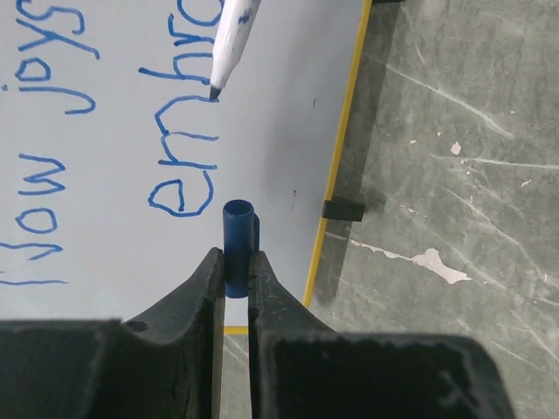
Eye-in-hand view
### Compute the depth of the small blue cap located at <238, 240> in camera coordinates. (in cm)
13.1

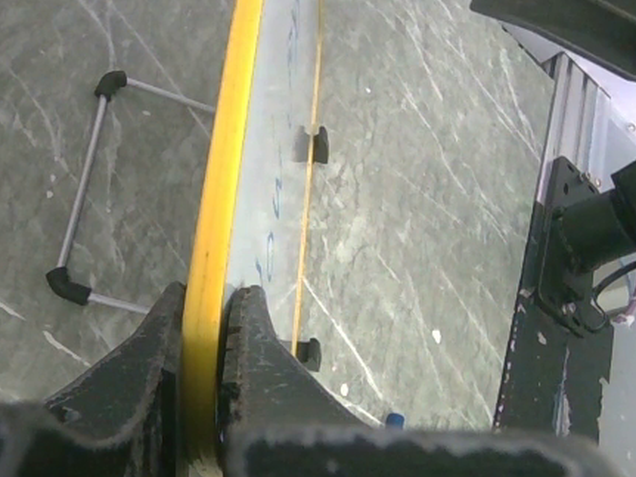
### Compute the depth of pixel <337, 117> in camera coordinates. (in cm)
52.1

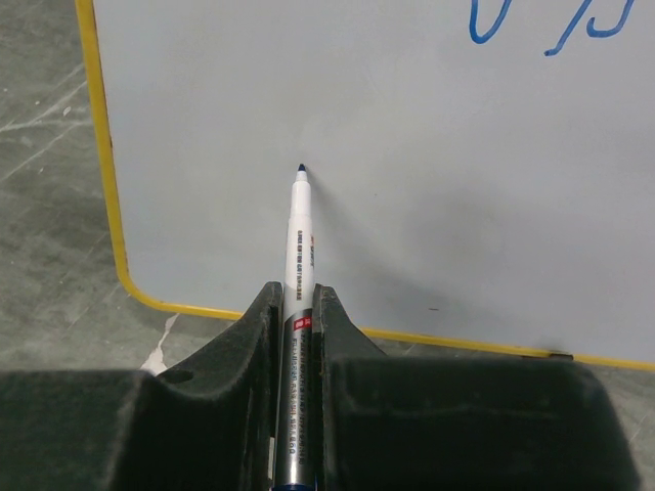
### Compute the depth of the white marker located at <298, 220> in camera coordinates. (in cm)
16.0

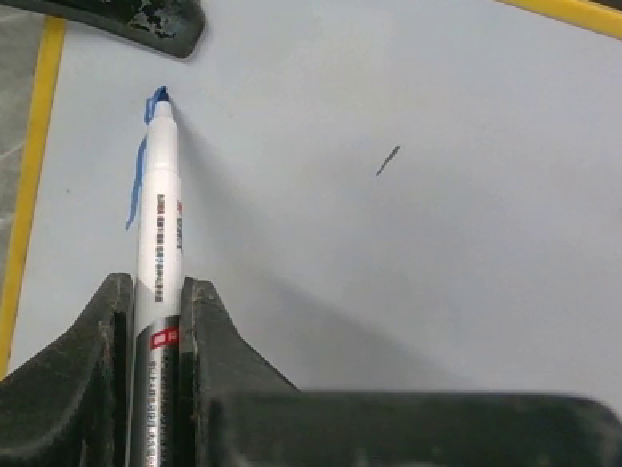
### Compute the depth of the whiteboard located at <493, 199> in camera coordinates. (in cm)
22.6

